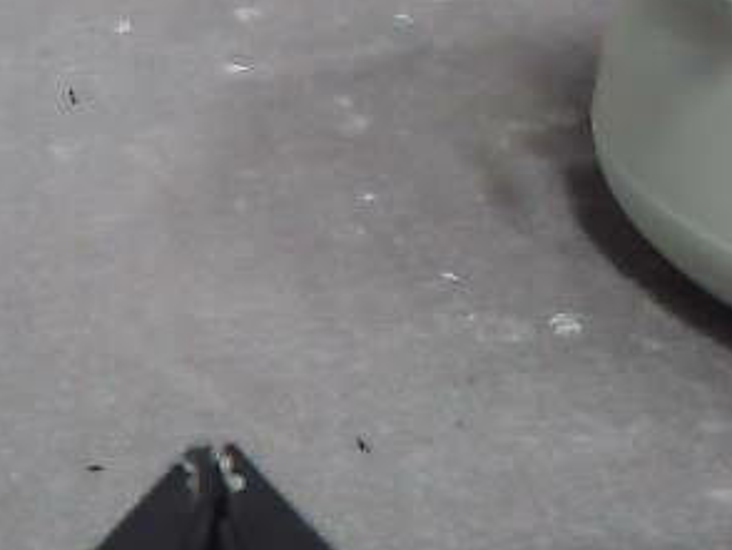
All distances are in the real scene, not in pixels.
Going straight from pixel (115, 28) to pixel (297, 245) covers twenty-three centimetres.
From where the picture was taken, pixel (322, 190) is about forty-three centimetres away.
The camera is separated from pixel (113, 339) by thirty-five centimetres.
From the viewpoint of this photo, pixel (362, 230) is forty-one centimetres away.
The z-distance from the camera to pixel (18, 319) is thirty-six centimetres.
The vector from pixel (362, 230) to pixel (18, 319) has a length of thirteen centimetres.
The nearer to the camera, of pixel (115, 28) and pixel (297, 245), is pixel (297, 245).
